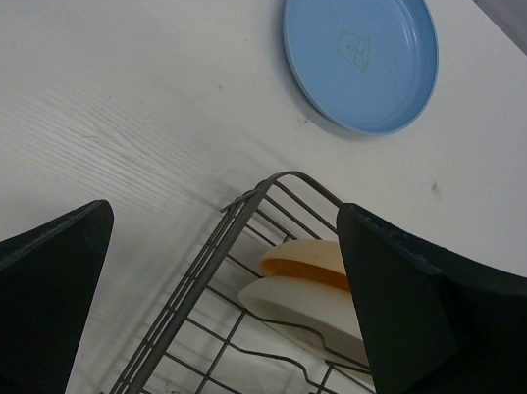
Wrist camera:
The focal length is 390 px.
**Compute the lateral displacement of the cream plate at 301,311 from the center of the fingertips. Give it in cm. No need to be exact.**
About 4 cm to the right.

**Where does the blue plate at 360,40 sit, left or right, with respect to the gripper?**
That's right.

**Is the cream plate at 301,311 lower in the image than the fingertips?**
Yes.

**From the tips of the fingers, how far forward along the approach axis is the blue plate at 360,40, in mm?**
288 mm more.

